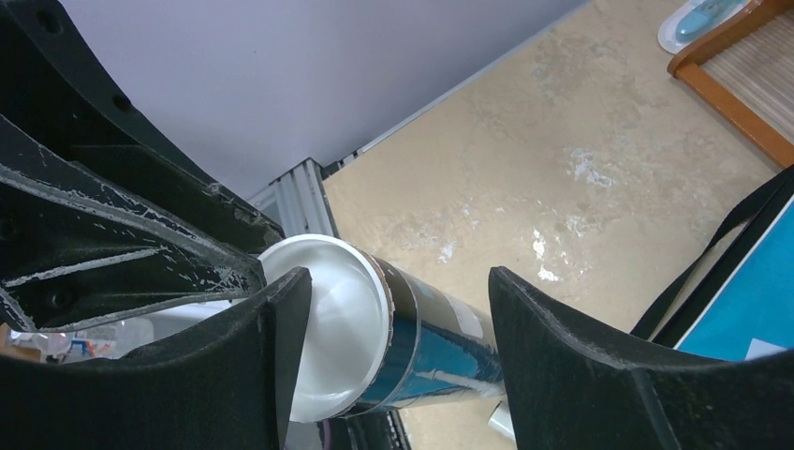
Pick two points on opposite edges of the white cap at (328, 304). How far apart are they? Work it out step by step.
Physical size ≈ 6.3 cm
Edge pixels: (315, 234), (349, 407)
Size in pixels = √((349 - 315)² + (407 - 234)²) = 176 px
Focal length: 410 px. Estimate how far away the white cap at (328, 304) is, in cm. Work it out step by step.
Distance from the camera = focal length × physical size / size in pixels = 410 × 6.3 / 176 = 14.7 cm
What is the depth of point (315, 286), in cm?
15.5
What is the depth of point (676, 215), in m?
0.454
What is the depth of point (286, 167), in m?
0.734
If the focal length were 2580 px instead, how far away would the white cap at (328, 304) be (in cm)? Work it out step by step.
Distance from the camera = focal length × physical size / size in pixels = 2580 × 6.3 / 176 = 92.4 cm
